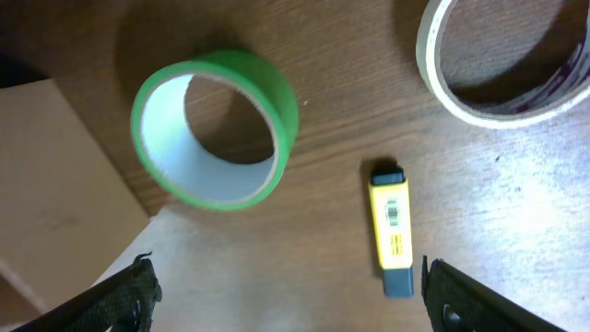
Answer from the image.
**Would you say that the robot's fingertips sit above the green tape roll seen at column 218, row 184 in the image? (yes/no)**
no

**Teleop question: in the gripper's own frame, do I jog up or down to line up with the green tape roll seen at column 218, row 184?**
down

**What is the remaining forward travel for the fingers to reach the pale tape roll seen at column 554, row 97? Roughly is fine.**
9 cm

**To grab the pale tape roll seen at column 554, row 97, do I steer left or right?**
right

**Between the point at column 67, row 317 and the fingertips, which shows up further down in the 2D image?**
the point at column 67, row 317

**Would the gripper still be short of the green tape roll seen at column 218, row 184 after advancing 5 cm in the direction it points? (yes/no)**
yes

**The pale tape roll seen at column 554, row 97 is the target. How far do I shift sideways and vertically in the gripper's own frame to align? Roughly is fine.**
14 cm to the right, then 4 cm up

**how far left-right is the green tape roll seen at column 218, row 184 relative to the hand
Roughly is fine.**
5 cm to the left

